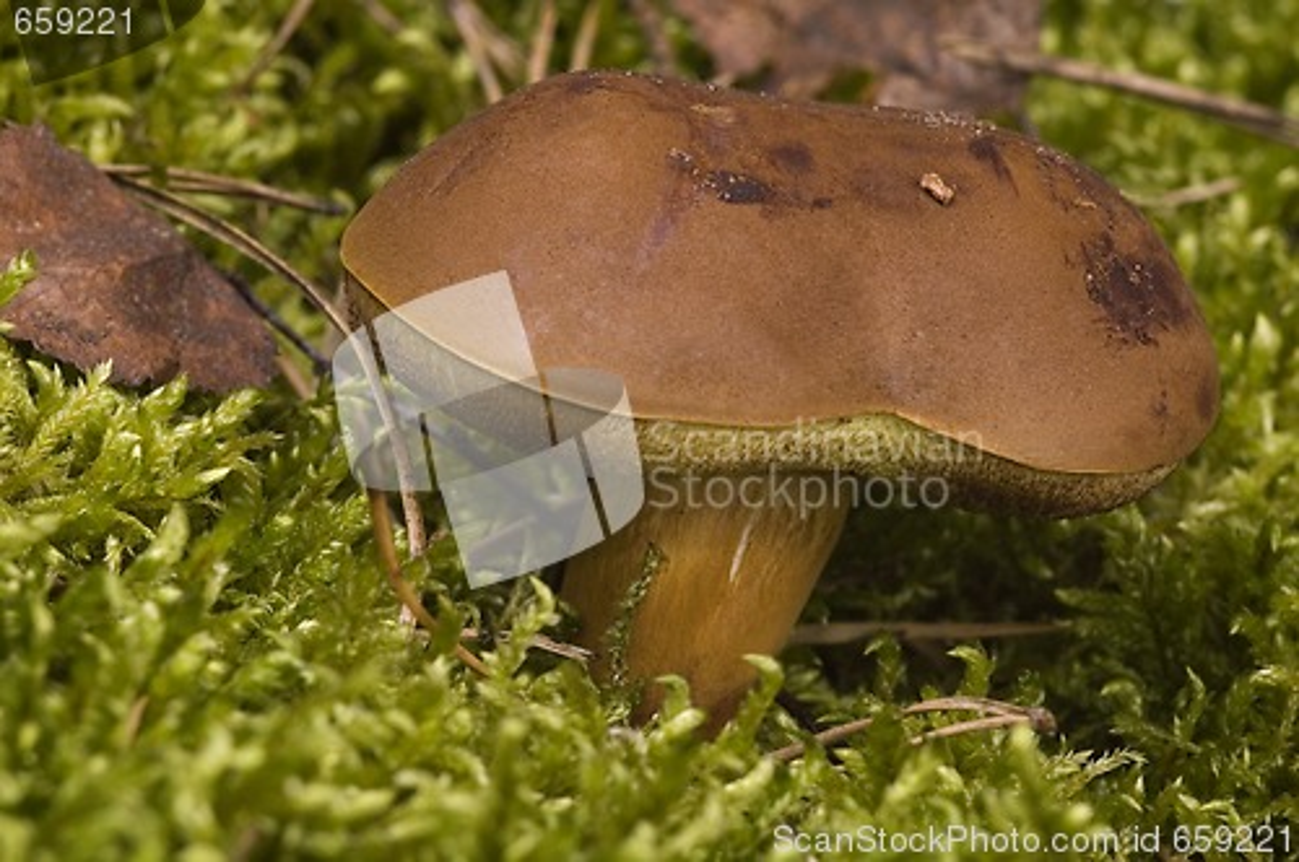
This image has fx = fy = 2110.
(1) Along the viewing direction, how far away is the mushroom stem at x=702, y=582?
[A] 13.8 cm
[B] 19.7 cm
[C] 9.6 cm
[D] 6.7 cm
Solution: B
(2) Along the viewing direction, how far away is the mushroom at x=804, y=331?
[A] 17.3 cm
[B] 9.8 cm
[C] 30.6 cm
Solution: A
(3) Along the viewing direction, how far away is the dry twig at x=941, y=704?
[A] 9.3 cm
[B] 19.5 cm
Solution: B
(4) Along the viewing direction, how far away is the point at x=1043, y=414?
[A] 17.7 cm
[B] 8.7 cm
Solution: A
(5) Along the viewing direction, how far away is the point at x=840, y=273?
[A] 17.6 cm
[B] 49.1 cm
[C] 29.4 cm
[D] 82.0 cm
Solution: A
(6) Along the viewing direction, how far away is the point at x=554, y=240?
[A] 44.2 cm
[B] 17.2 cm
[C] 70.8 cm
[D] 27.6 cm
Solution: B
